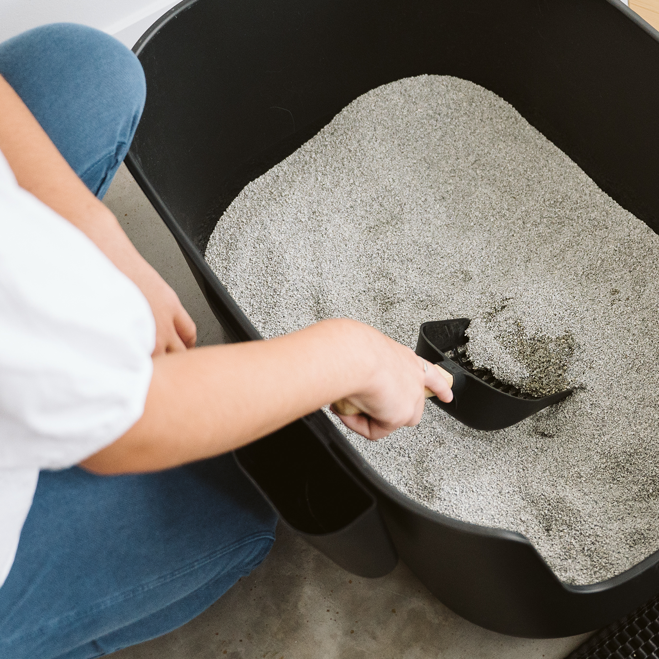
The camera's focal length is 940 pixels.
<question>For my lab report, what is the width of the litter scoop at pixel (469, 381), in mm? Just the number.</question>
<answer>112</answer>
<question>Which is farther away in this picture, the litter scoop at pixel (469, 381) or the wooden scoop handle at pixel (352, 408)?</question>
<answer>litter scoop</answer>
<question>The wooden scoop handle at pixel (352, 408), length end to end, in mm? Just the number.</question>
<answer>100</answer>
